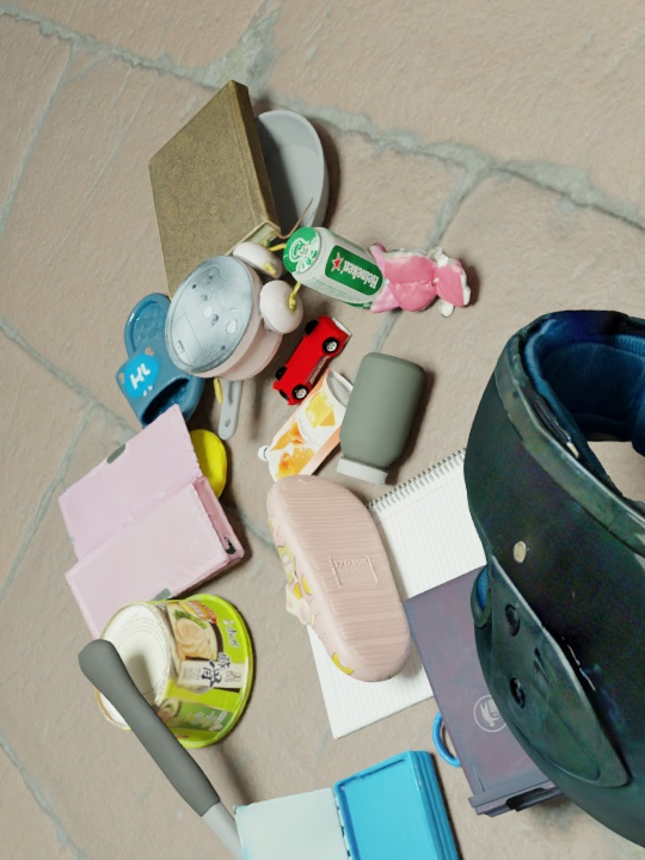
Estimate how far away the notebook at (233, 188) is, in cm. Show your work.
Edge pixels: (167, 286), (299, 217)
Real span ≈ 15.4 cm
Span in pixels = √((299 - 167)² + (286 - 217)²) = 149 px
Focal length ≈ 1100 px
Depth = focal length · real span / span in pixels = 1100 · 15.4 / 149 = 113.7 cm
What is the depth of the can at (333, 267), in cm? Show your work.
Edge pixels: (285, 242), (381, 290)
Real span ≈ 9.8 cm
Span in pixels = √((381 - 285)² + (290 - 242)²) = 107 px
Depth = focal length · real span / span in pixels = 1100 · 9.8 / 107 = 100.7 cm
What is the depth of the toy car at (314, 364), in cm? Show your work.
Edge pixels: (337, 322), (280, 396)
Real span ≈ 9.0 cm
Span in pixels = √((337 - 280)² + (396 - 322)²) = 93 px
Depth = focal length · real span / span in pixels = 1100 · 9.0 / 93 = 106.5 cm
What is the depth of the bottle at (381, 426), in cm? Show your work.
Edge pixels: (397, 356), (361, 480)
Real span ≈ 11.2 cm
Span in pixels = √((397 - 361)² + (480 - 356)²) = 129 px
Depth = focal length · real span / span in pixels = 1100 · 11.2 / 129 = 95.5 cm
